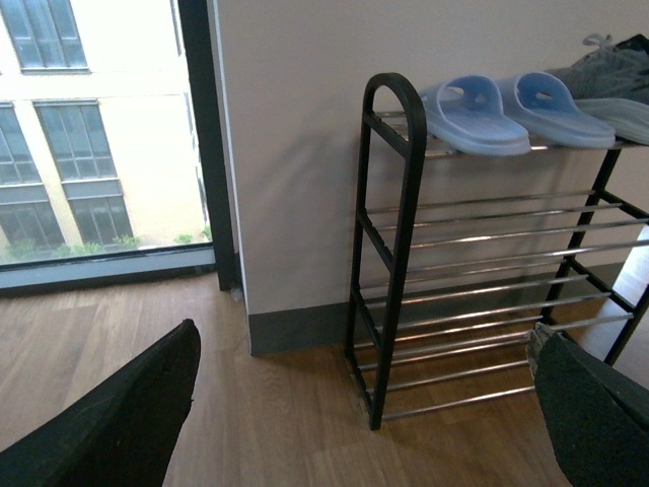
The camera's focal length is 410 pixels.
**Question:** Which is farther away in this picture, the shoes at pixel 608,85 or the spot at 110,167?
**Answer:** the spot at 110,167

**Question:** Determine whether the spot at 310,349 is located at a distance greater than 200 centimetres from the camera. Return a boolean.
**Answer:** false

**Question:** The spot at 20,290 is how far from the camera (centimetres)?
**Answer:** 104.1 centimetres

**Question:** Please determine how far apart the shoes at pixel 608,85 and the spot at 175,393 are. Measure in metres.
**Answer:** 0.645 metres

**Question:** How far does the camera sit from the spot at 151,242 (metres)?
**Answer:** 1.163 metres

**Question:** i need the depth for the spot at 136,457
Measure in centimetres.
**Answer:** 7.4 centimetres

